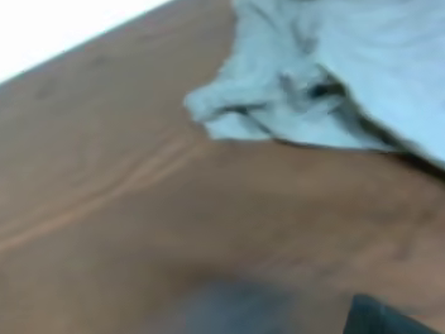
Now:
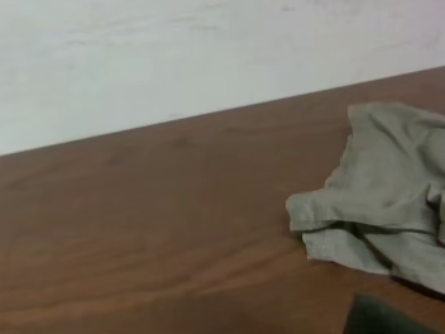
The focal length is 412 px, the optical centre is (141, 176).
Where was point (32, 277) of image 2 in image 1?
[0, 213]
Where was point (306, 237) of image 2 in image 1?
[208, 124]
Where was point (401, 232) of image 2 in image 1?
[269, 103]
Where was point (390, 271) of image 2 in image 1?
[269, 135]
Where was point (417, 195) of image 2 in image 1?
[275, 73]
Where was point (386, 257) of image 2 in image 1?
[264, 125]
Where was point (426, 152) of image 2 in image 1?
[296, 25]
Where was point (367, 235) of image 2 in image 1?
[249, 111]
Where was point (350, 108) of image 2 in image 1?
out of view
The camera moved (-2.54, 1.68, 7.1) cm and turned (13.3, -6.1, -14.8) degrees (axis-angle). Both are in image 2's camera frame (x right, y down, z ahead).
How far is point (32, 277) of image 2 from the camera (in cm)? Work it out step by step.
Match in image 1: (0, 213)
Lens distortion: small
Corrected for the turn = (0, 213) rotated by (-13.3, 6.1, 14.8) degrees = (26, 277)
Parallax in x = 26 − 32 = -6 px, too small to triangulate
Estimated depth ≈ 36.8 cm
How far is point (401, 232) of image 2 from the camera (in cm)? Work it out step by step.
Match in image 1: (269, 103)
Lens distortion: small
Corrected for the turn = (269, 103) rotated by (-13.3, 6.1, 14.8) degrees = (321, 240)
Parallax in x = 321 − 401 = -80 px
Pixels from centre = 321 − 141 = 180 px
Depth = (focal length × move right − pixels from centre × move ahead) / parallax = (412 × (-2.54) − 180 × 7.1) / (-80) = (-1046.48 − 1278) / (-80) = -2324.48 / (-80) = 29.1 cm
